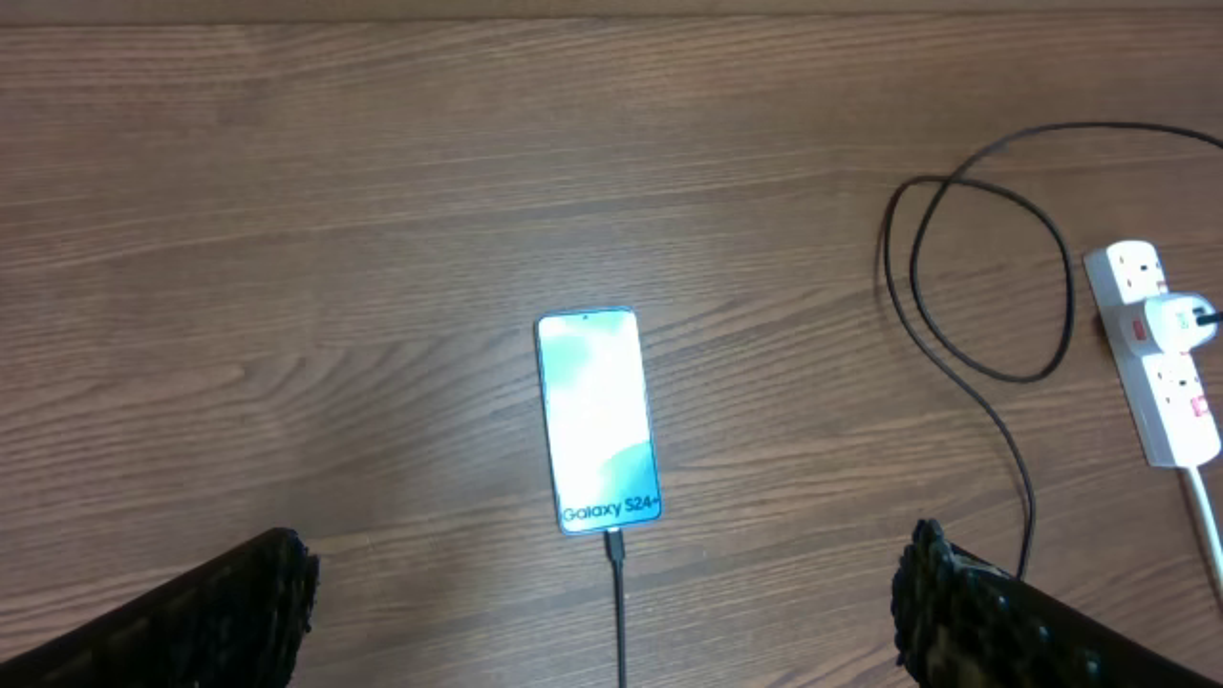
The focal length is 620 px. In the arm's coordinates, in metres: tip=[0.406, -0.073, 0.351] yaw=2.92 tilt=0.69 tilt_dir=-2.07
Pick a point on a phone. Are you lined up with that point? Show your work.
Phone: at (593, 371)
Going straight down, the gripper lands at: (494, 492)
Offset right in the picture: about 0.066 m
Offset up in the picture: about 0.088 m
Picture right, in the arm's axes = (cos(yaw), sin(yaw)) = (cos(2.92), sin(2.92)) = (-0.976, 0.220)
Picture up, in the arm's axes = (-sin(yaw), cos(yaw)) = (-0.220, -0.976)
Move = offset right * picture right + offset up * picture up = 0.066 * (-0.976, 0.220) + 0.088 * (-0.220, -0.976) = (-0.084, -0.071) m
Goal = tip + move = (0.406, -0.073) + (-0.084, -0.071) = (0.322, -0.144) m
Length of the move = sqrt((-0.084)^2 + (-0.071)^2) = 0.110 m
Lined up (within 0.02 m)? 0.110 >= 0.02, so no
